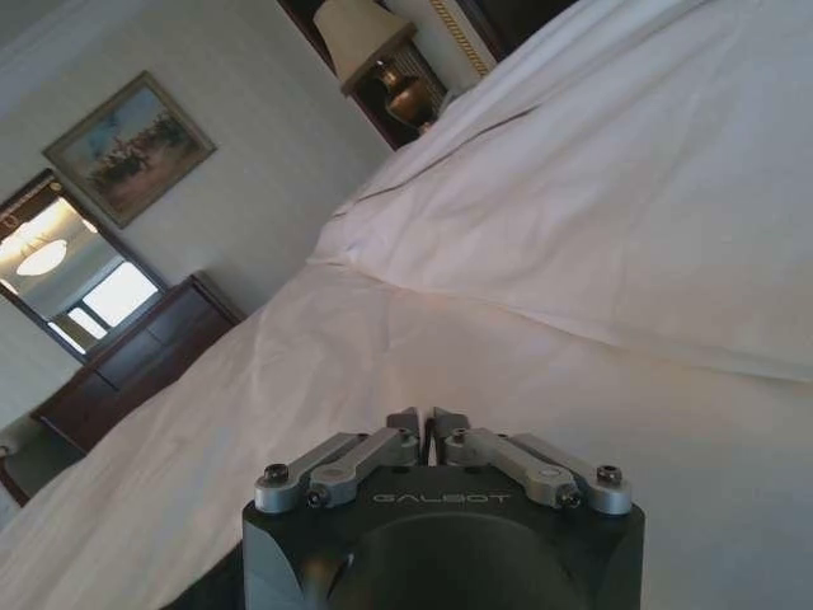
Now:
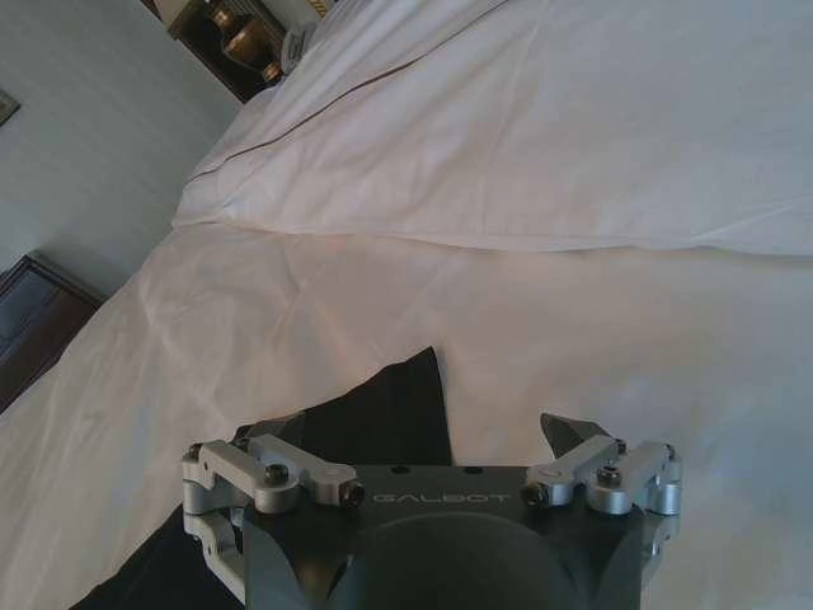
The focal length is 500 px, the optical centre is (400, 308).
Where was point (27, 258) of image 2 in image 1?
[192, 277]
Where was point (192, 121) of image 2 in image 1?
[351, 170]
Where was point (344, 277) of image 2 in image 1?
[431, 347]
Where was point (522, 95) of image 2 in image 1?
[698, 129]
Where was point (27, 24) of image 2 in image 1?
[234, 83]
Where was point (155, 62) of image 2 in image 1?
[328, 117]
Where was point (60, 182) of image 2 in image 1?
[232, 214]
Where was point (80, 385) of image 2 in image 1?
[184, 404]
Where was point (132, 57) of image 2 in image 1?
[310, 112]
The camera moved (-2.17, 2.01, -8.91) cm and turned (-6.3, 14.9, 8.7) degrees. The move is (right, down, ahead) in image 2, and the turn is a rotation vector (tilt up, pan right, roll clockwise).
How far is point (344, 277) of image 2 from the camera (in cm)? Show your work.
Same point in image 1: (431, 347)
Lens distortion: small
Corrected for the turn = (431, 347) rotated by (6.3, -14.9, -8.7) degrees = (302, 297)
Parallax in x = 302 - 344 = -42 px
Pixels from centre = 302 - 400 = -98 px
Depth = (focal length * move right - pixels from centre * move ahead) / parallax = (500 * (-2.17) - (-98) * (-8.91)) / (-42) = (-1085 - 873.18) / (-42) = -1958.18 / (-42) = 46.6 cm
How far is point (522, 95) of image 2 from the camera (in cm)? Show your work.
Same point in image 1: (698, 129)
Lens distortion: small
Corrected for the turn = (698, 129) rotated by (6.3, -14.9, -8.7) degrees = (521, 55)
Parallax in y = 55 - 95 = -40 px
Pixels from centre = 55 - 308 = -253 px
Depth = (focal length * move down - pixels from centre * move ahead) / parallax = (500 * 2.01 - (-253) * (-8.91)) / (-40) = (1005 - 2254.23) / (-40) = -1249.23 / (-40) = 31.2 cm
